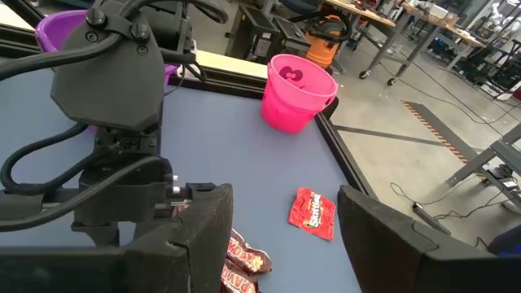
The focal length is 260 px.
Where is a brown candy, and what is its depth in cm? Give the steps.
Location: (250, 259)
Opposite edges: (239, 267), (252, 248)
Span in the image = √((252 − 239)² + (267 − 248)²) = 23 px
True span ≈ 2.9 cm
Depth = focal length × true span ÷ span in the image = 260 × 2.9 ÷ 23 = 32.8 cm
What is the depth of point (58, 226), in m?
0.286
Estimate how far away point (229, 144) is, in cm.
47.9
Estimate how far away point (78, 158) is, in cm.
35.1
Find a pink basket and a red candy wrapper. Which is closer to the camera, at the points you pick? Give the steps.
Pink basket: at (299, 96), depth ≈ 48.6 cm
Red candy wrapper: at (312, 215), depth ≈ 41.9 cm
Compare the depths: 41.9 < 48.6
Answer: red candy wrapper
